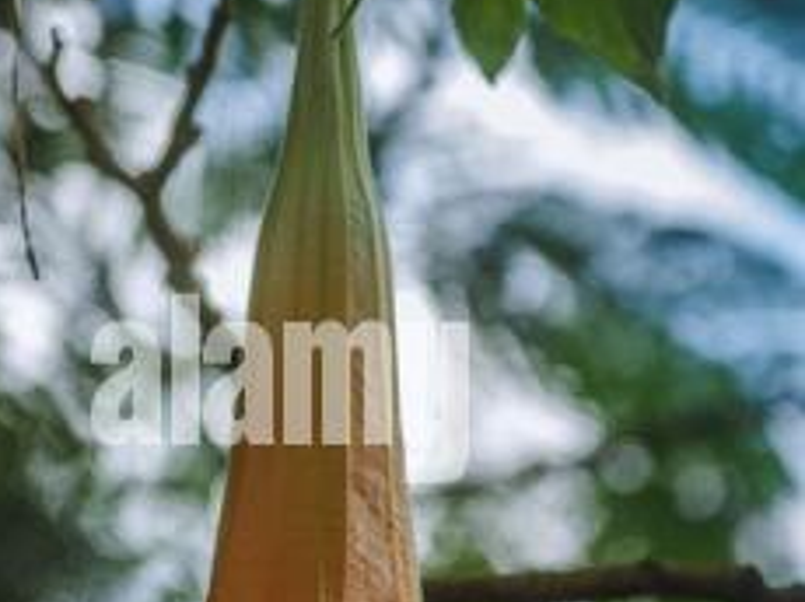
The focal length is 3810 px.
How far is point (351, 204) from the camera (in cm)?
87.4
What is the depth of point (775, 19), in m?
1.50
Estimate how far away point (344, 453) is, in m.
0.85
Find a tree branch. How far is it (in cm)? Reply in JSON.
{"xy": [162, 166], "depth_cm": 110.5}
